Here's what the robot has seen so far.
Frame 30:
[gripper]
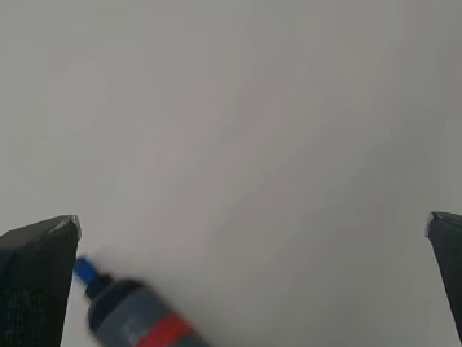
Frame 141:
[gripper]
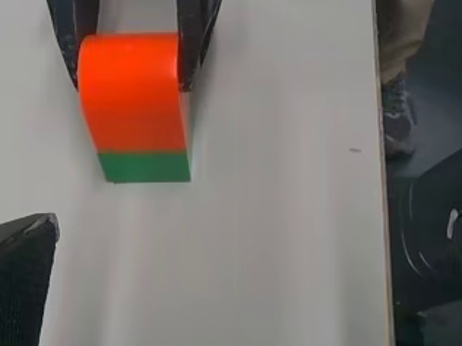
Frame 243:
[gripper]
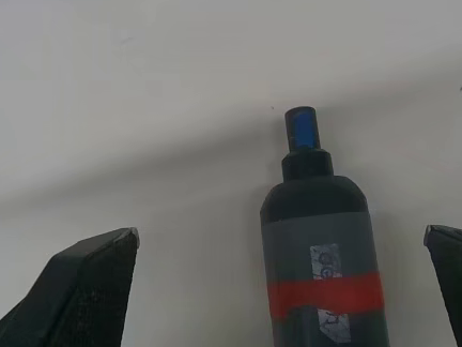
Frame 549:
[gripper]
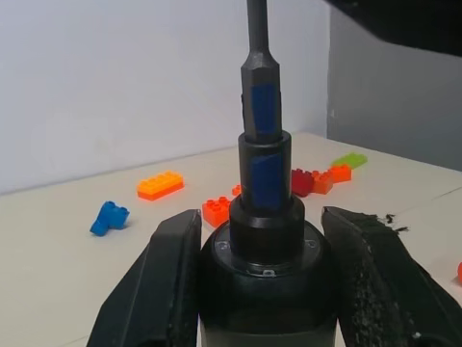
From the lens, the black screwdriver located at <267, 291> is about 8 centimetres away.
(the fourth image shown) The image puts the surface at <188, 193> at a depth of 54 centimetres.
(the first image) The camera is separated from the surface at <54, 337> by 9 centimetres.
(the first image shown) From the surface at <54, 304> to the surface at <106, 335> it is 11 centimetres.
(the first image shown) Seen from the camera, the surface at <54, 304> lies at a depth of 9 centimetres.
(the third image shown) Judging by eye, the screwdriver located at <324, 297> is 12 centimetres from the camera.
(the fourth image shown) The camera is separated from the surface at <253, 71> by 7 centimetres.
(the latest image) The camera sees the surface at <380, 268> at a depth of 7 centimetres.
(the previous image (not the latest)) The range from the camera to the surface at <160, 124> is 16 centimetres.
